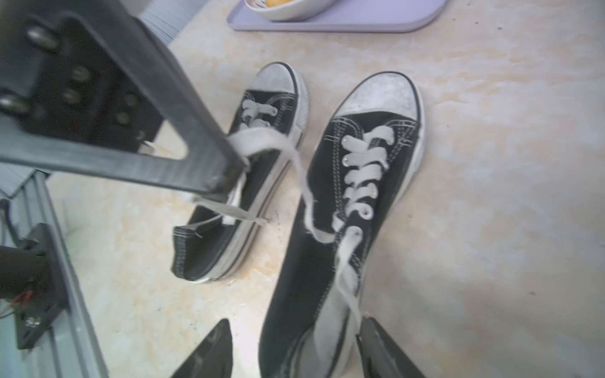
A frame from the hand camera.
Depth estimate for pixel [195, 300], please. About 204 mm.
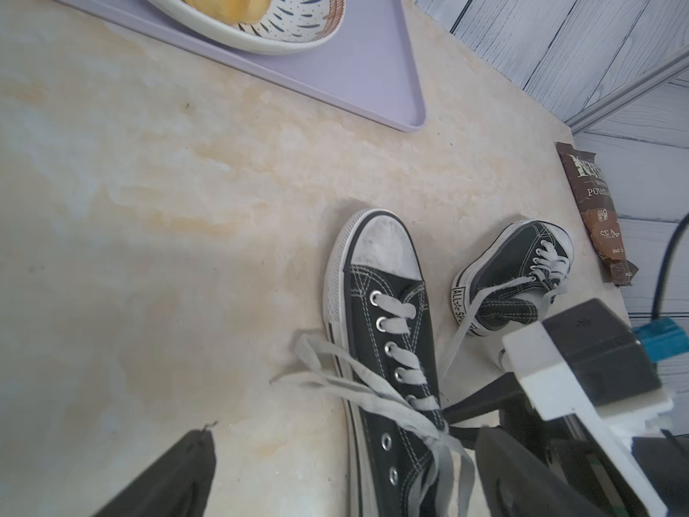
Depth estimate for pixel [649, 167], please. About 614 mm.
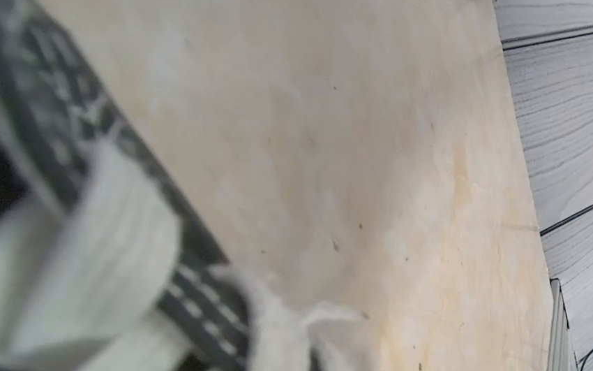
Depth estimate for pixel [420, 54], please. About 266 mm.
